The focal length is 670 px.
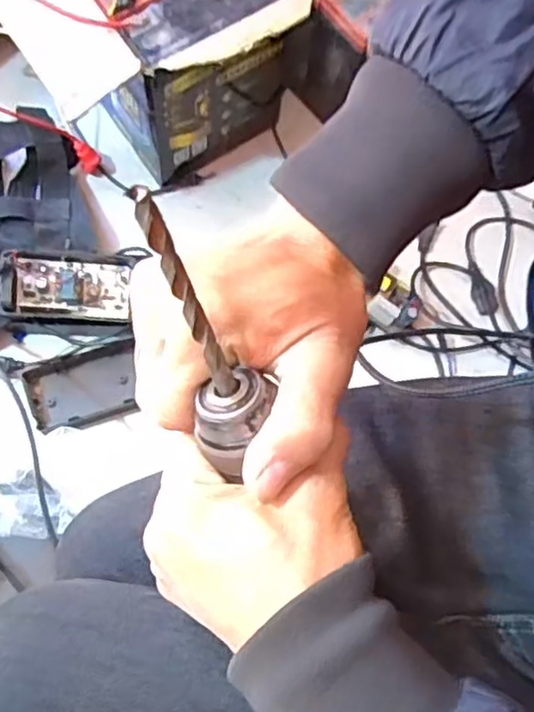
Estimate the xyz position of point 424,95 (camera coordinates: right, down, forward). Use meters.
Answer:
(0.062, -0.101, 0.294)

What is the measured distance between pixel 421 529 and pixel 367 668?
14.6 centimetres

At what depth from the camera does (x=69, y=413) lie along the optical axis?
79.9cm

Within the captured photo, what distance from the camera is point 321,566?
0.25 m

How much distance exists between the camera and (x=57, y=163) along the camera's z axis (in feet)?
2.91

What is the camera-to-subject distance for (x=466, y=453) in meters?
0.39

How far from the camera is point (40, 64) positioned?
772 mm

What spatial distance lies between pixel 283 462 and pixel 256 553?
3.8cm

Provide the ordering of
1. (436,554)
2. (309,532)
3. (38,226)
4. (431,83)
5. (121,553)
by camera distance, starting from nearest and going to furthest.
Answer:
1. (309,532)
2. (431,83)
3. (436,554)
4. (121,553)
5. (38,226)

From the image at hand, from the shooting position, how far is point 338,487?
0.27 meters

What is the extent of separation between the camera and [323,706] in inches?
9.10

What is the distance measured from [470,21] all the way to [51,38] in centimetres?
60.3

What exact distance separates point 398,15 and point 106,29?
54.0 cm

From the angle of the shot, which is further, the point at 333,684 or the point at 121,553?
the point at 121,553

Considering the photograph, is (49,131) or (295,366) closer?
(295,366)

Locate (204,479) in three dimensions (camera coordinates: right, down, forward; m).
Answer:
(-0.026, 0.052, 0.272)

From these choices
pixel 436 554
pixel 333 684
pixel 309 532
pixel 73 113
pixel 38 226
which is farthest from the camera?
pixel 38 226

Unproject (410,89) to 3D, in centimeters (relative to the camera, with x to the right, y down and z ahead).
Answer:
(5.7, -10.5, 29.6)

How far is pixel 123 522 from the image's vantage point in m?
0.44

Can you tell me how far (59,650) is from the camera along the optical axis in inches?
11.62

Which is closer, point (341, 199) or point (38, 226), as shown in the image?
point (341, 199)

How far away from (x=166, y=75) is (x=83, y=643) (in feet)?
2.02

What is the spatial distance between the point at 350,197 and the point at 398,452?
0.17 m
